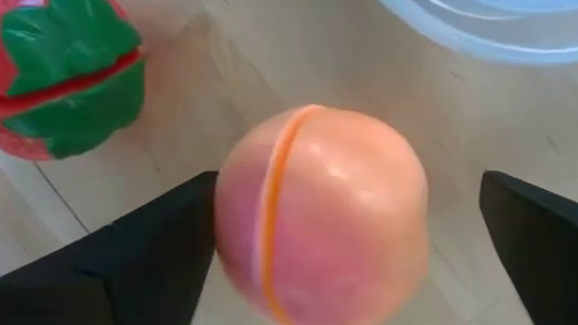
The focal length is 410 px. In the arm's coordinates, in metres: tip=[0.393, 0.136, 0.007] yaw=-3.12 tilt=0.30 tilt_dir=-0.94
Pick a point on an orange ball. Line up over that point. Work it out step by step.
Orange ball: at (321, 206)
Going straight down, the gripper lands at: (363, 188)
Gap right in the image ≈ -0.006 m
Gap up in the image ≈ 0.003 m
Image right, in the arm's axes = (cos(yaw), sin(yaw)) = (cos(-3.12), sin(-3.12)) = (-1.000, -0.022)
Image up, in the arm's axes = (-sin(yaw), cos(yaw)) = (0.022, -1.000)
Move = gap right * image right + gap up * image up = -0.006 * (-1.000, -0.022) + 0.003 * (0.022, -1.000) = (0.006, -0.003) m
Target = tip + move = (0.393, 0.136) + (0.006, -0.003) = (0.399, 0.133) m
Length of the move = sqrt(0.006^2 + (-0.003)^2) = 0.007 m
Lined up before the move (within 0.02 m)? 0.007 < 0.02, so yes
